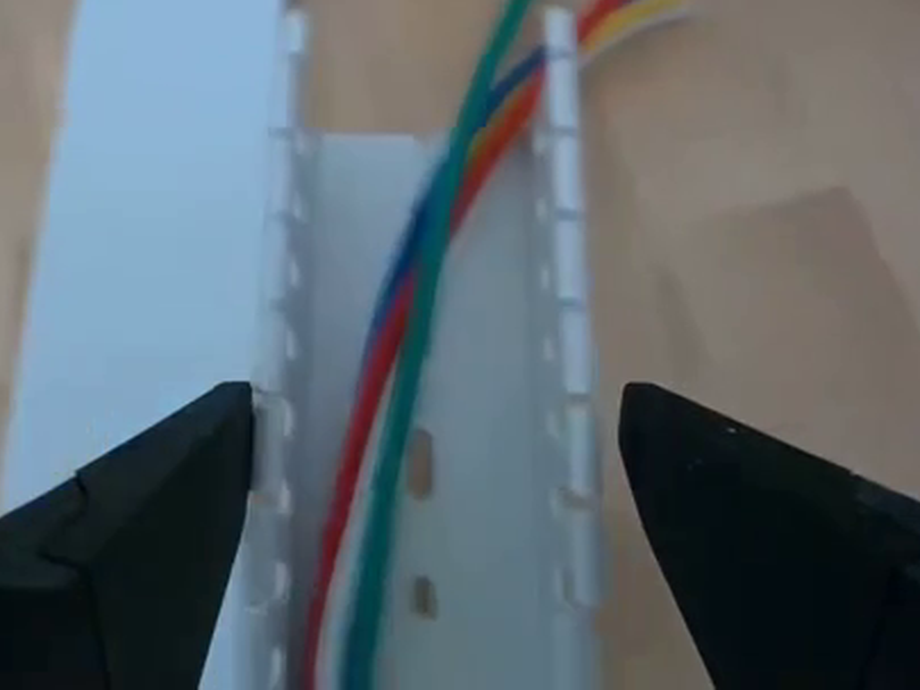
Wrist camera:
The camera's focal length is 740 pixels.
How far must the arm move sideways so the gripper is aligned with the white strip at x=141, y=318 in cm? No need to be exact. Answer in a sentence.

The lateral shift required before the jaws line up with the white strip at x=141, y=318 is 6 cm to the left.

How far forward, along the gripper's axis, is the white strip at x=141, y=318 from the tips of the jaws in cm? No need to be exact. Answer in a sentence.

For the fingertips to be even with the white strip at x=141, y=318, the arm must advance 5 cm.

